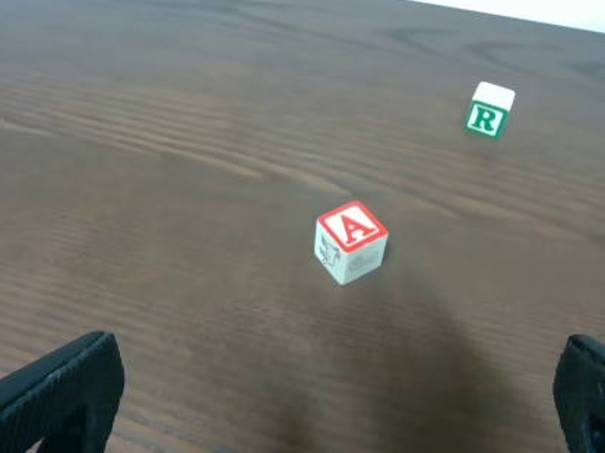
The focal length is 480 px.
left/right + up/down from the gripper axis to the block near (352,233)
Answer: right 10 mm, down 64 mm
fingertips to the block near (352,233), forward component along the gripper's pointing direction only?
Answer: about 154 mm
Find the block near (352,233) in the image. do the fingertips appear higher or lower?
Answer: lower
